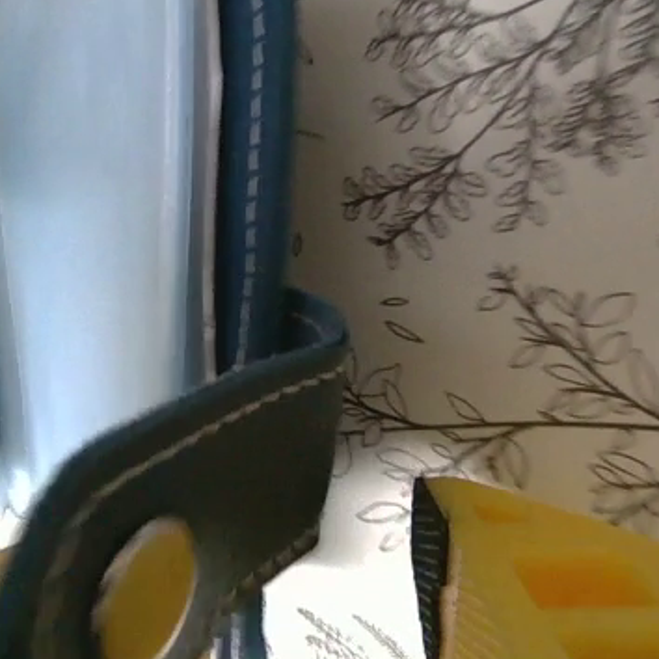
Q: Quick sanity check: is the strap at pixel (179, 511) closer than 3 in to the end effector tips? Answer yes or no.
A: Yes.
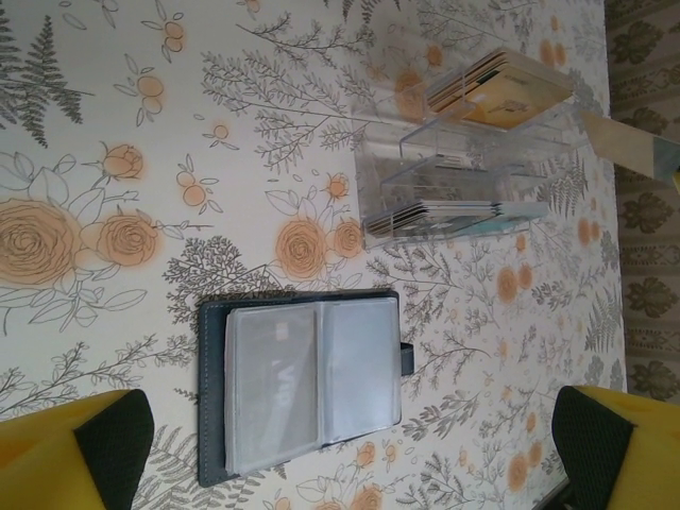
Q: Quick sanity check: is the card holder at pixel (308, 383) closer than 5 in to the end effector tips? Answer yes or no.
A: No.
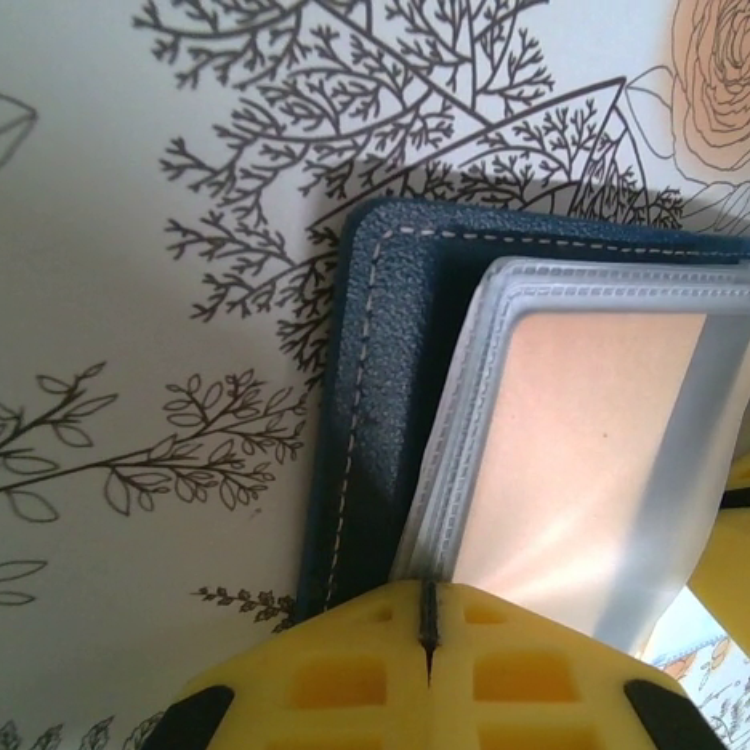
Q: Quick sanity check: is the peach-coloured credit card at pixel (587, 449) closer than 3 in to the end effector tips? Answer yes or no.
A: Yes.
